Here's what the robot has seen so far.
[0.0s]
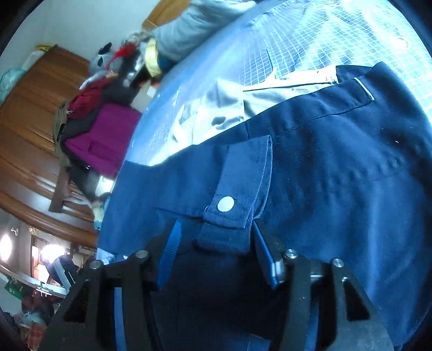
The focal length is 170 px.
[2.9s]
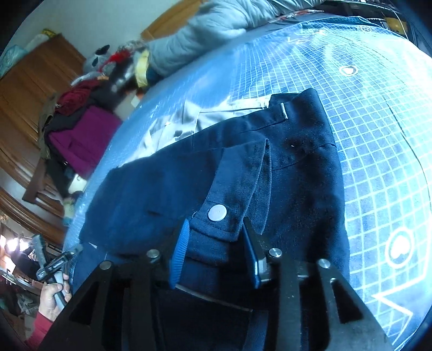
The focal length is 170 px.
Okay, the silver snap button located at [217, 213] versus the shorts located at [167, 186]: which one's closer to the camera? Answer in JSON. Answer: {"value": "silver snap button"}
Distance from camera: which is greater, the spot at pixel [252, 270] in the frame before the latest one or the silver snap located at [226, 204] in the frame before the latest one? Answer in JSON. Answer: {"value": "silver snap located at [226, 204] in the frame before the latest one"}
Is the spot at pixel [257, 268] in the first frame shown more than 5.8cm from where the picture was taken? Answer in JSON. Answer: {"value": true}
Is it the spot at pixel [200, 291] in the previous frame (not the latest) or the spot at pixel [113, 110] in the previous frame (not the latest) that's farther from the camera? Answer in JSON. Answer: {"value": "spot at pixel [113, 110] in the previous frame (not the latest)"}
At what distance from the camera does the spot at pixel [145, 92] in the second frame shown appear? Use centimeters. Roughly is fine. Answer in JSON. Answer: {"value_cm": 113}
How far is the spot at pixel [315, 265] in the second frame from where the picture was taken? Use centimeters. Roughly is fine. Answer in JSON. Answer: {"value_cm": 6}
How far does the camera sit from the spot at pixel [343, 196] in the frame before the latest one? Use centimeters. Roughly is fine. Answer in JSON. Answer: {"value_cm": 8}
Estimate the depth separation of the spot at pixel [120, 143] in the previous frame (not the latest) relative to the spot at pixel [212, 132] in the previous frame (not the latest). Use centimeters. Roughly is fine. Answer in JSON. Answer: {"value_cm": 76}
